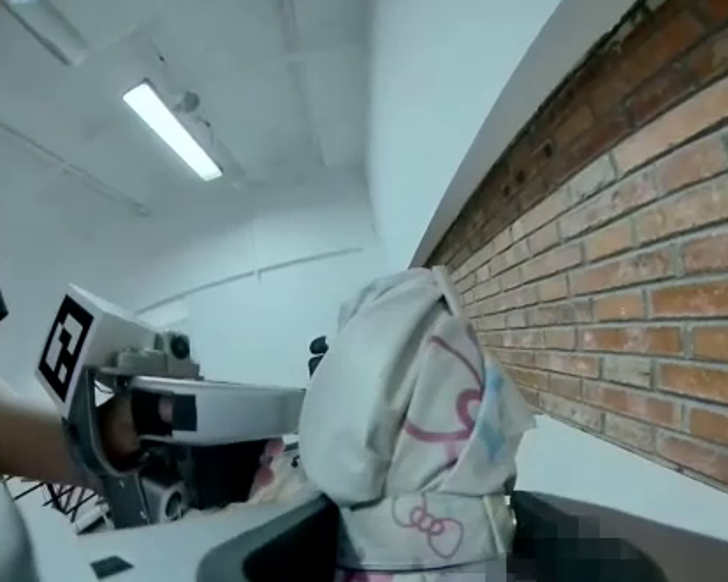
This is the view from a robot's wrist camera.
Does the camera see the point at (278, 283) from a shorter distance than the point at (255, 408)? no
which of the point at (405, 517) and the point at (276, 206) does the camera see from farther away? My answer is the point at (276, 206).
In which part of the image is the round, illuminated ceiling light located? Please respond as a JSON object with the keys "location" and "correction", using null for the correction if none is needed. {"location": "upper left", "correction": "The illuminated ceiling light is long and rectangular, not round."}
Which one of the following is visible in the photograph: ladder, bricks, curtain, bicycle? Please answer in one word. Bricks
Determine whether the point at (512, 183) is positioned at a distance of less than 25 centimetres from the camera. no
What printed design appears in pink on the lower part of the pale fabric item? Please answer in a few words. A pink bow outline
